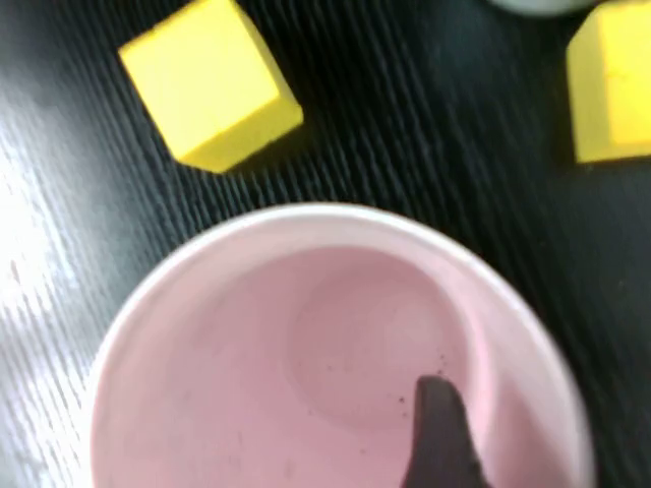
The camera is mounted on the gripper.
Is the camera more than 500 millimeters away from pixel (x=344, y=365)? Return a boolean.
False

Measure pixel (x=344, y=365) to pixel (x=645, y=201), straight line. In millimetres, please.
120 millimeters.

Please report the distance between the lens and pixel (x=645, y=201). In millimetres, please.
216 millimeters.

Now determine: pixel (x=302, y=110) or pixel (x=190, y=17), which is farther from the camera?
Pixel (x=302, y=110).

